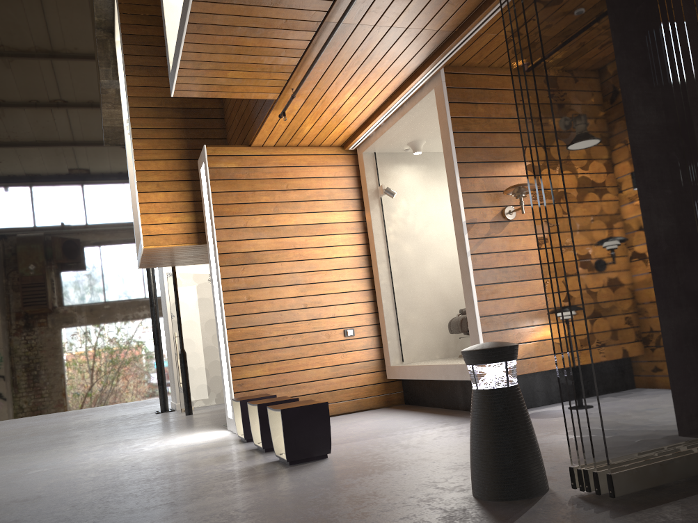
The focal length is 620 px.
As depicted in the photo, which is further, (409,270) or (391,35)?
(409,270)

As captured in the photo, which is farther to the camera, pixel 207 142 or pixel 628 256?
pixel 207 142

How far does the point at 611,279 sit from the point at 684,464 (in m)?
0.85

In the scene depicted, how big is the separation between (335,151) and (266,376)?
2.70 metres

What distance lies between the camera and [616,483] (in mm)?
2427

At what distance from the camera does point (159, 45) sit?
7931 millimetres

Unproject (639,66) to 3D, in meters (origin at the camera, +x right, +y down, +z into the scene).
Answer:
(1.32, -0.89, 2.85)

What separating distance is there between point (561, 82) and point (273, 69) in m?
2.99

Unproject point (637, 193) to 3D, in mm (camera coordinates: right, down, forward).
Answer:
(1269, -297, 2725)

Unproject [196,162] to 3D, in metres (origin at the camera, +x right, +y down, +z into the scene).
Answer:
(-1.92, -1.24, 7.84)

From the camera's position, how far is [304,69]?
5.18 metres

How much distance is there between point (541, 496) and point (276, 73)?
390 cm

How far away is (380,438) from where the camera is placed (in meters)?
4.81

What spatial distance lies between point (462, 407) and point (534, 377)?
764mm

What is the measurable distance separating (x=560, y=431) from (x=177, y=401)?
26.2 feet

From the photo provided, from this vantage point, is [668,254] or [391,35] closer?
[668,254]

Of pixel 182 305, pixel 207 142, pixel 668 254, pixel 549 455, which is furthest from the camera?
pixel 182 305

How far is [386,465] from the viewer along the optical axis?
374 centimetres

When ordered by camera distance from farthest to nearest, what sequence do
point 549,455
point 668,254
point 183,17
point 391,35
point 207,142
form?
point 207,142, point 391,35, point 183,17, point 549,455, point 668,254

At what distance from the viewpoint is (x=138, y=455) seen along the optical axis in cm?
558

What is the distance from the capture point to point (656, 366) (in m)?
2.60

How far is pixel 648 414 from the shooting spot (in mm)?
2547

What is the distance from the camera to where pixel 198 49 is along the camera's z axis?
15.2 ft
